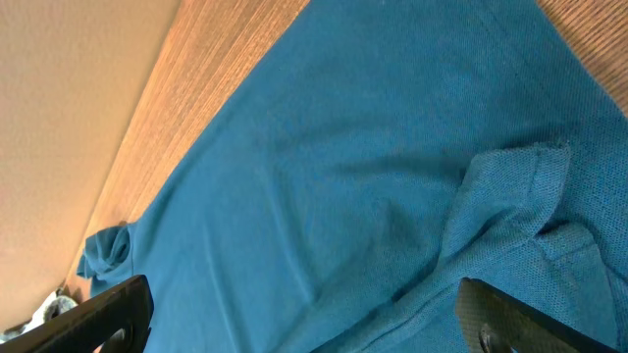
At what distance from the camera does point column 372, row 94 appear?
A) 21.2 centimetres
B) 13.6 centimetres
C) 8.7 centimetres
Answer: A
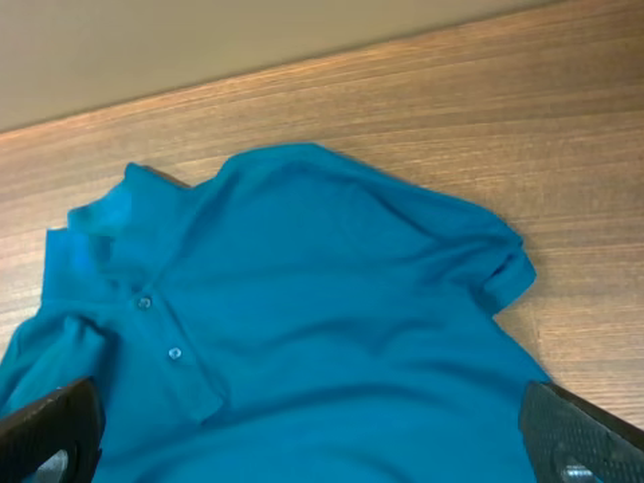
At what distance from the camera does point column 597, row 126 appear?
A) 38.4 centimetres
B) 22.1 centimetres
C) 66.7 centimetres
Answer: A
